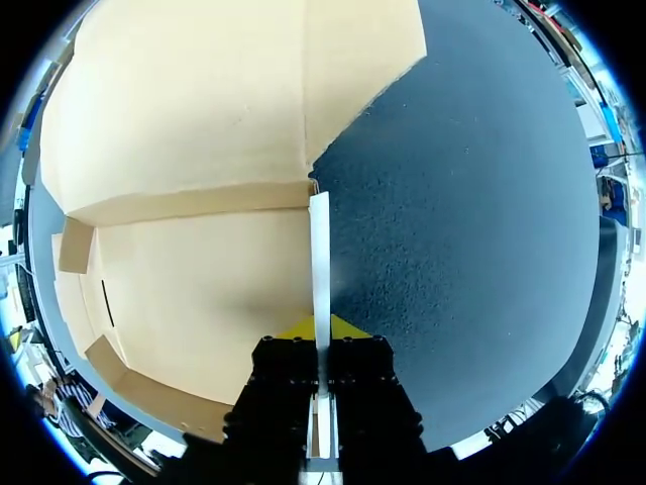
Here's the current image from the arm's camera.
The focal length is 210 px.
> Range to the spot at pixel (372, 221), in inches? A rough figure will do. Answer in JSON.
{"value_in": 4}
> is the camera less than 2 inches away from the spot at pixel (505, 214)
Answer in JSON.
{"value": false}
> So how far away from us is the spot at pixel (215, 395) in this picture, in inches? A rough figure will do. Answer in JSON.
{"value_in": 4}
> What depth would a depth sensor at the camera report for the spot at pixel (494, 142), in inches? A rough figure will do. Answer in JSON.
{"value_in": 4}
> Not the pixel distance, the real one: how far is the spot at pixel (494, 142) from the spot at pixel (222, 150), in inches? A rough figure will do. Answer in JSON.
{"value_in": 7}
